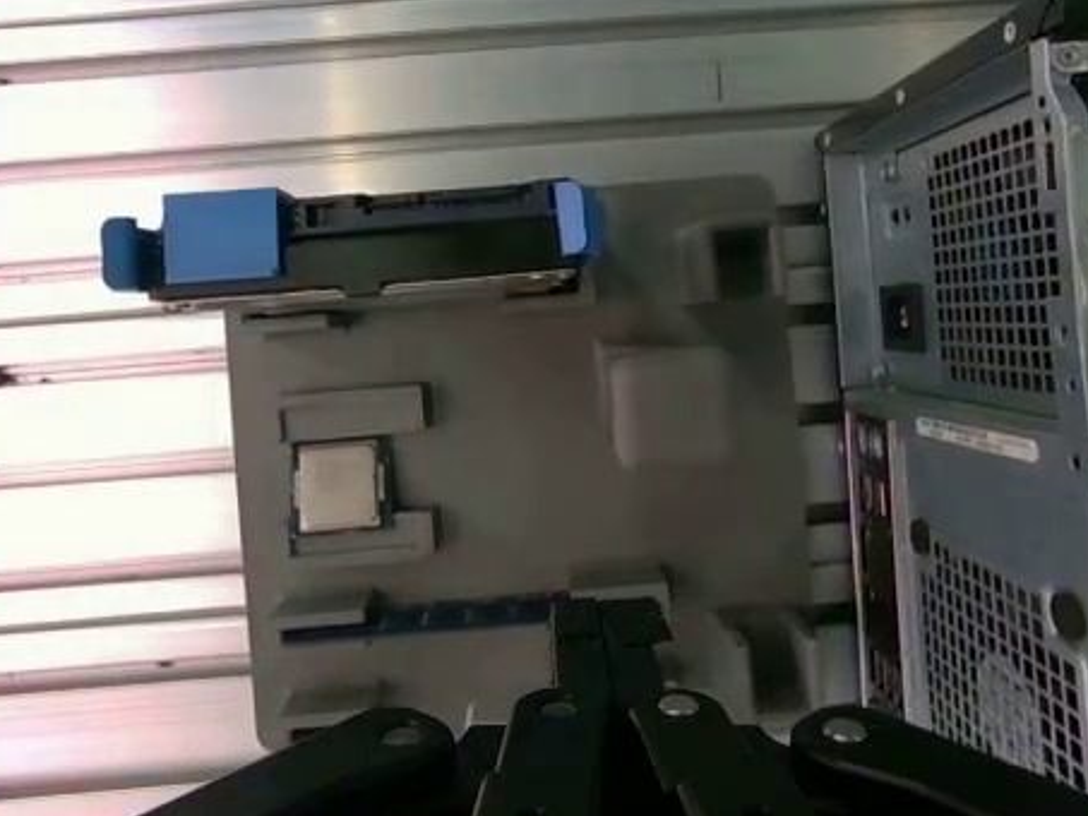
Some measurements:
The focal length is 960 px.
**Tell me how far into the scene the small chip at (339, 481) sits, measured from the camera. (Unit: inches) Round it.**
14in

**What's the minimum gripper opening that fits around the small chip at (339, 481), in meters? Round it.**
0.03m

